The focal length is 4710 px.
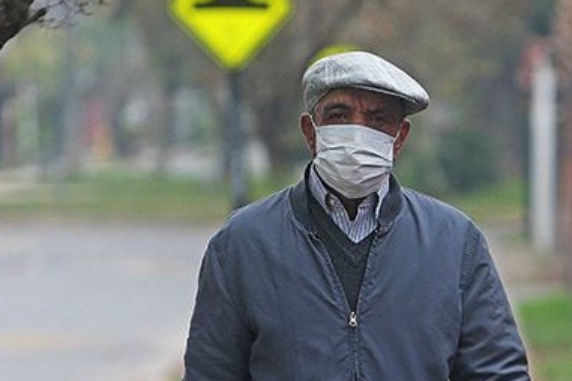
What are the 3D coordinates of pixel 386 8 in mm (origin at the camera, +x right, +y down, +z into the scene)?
(1576, -2858, 73804)

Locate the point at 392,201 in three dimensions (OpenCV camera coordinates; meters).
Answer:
(0.22, 0.02, 9.93)

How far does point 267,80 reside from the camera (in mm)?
76274

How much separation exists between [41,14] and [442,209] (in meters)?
1.82

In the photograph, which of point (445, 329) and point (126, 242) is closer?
point (445, 329)

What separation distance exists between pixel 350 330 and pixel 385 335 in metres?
0.07

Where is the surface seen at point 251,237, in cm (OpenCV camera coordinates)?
(-7, 10, 985)

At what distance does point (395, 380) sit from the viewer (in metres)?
9.61

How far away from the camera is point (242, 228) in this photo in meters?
9.87

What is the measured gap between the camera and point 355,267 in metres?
9.78

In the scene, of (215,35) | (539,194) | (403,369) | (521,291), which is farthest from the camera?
(539,194)

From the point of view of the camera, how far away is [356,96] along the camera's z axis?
9.83 meters

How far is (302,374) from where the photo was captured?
31.6 ft

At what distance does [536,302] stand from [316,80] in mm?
39752

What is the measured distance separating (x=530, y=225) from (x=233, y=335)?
63.9 metres

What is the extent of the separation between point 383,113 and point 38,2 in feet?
8.03

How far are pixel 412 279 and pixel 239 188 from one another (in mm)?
21922

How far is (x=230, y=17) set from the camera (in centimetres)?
3119

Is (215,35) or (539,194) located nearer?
(215,35)

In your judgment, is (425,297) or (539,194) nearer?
(425,297)

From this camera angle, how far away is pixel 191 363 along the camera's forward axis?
32.4ft

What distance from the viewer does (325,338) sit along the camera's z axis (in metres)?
9.64

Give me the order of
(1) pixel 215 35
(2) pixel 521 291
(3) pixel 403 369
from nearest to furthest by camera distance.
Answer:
(3) pixel 403 369 < (1) pixel 215 35 < (2) pixel 521 291
